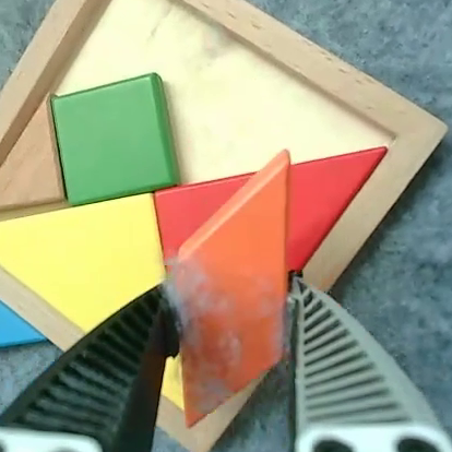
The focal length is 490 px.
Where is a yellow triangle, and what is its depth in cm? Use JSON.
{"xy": [70, 256], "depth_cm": 15.5}
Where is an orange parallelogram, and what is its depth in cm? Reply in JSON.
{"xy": [236, 277], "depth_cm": 10.9}
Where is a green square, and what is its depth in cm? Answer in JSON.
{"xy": [115, 134], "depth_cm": 15.1}
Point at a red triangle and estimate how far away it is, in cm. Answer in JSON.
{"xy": [333, 189], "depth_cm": 13.8}
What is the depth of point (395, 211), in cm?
14.3
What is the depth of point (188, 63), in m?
0.15
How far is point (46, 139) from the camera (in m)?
0.16
